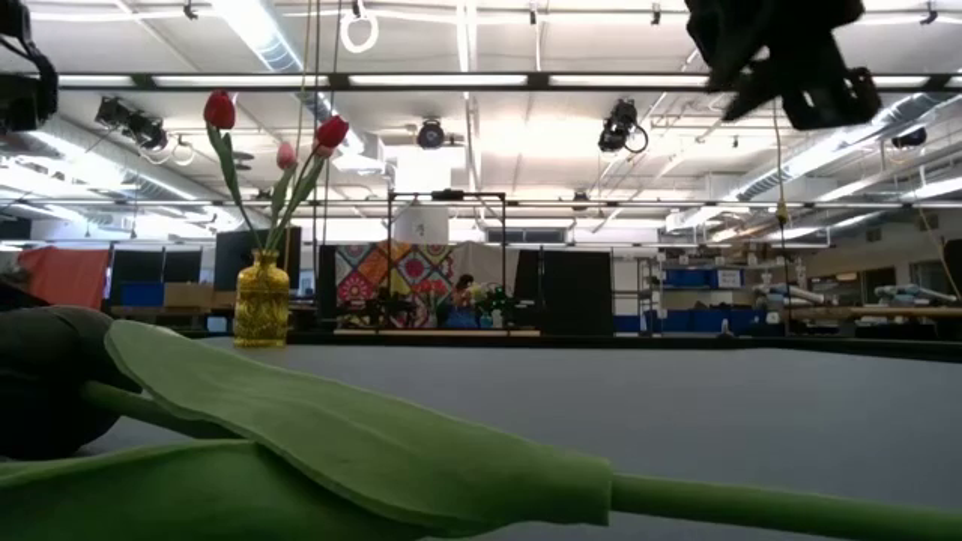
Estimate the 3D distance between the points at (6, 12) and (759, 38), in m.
0.71
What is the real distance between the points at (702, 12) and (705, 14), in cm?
0.3
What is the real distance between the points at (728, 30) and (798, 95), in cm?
10.7
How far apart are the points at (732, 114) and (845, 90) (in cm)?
10.8
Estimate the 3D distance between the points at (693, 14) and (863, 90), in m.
0.13
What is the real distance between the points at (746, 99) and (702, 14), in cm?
10.4
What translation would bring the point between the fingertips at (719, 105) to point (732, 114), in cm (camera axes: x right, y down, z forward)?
0.9, 0.5, 0.2
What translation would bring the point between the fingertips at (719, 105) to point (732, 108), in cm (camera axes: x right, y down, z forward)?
1.2, 0.0, 0.6
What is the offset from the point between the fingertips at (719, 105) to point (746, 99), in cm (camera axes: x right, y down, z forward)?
1.8, -0.4, 0.2
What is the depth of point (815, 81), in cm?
32.7
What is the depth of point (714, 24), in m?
0.37
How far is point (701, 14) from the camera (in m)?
0.37
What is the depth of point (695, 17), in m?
0.38
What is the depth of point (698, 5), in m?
0.38
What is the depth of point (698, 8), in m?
0.37
